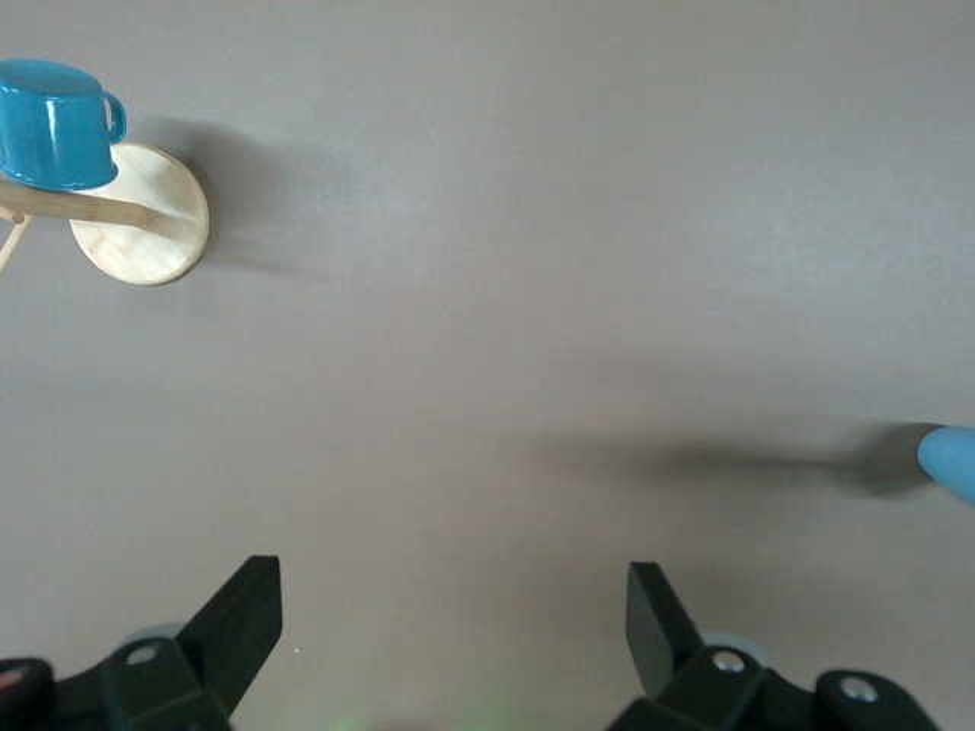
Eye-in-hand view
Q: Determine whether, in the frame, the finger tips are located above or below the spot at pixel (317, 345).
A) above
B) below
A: B
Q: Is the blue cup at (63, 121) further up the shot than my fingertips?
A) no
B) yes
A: B
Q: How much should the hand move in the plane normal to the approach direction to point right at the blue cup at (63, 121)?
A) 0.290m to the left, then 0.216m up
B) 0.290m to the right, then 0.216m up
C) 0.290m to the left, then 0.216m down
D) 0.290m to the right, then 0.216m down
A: A
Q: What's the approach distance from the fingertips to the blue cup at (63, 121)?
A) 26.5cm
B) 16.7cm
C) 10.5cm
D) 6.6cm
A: A
